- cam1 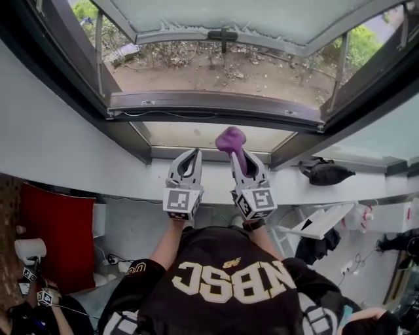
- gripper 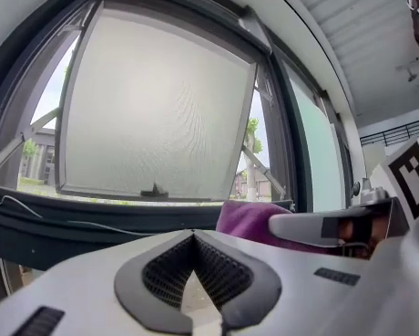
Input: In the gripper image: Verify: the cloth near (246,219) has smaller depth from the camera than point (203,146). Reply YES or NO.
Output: YES
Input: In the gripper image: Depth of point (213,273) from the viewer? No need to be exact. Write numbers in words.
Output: Eight centimetres
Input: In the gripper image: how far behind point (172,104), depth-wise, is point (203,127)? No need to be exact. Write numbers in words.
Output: Eight centimetres
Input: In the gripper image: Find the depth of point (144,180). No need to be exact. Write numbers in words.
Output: Fifty centimetres
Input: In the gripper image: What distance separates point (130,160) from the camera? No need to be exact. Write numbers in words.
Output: Forty-six centimetres
